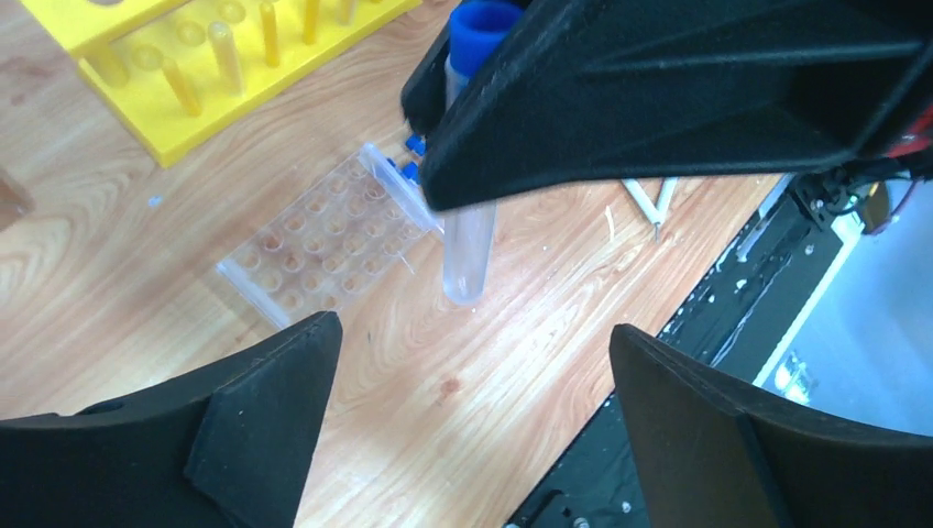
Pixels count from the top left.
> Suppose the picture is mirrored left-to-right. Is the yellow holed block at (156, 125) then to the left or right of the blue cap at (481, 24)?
right
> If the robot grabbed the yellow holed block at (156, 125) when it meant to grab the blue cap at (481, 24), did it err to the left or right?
left
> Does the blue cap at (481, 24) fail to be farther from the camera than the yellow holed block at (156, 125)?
yes
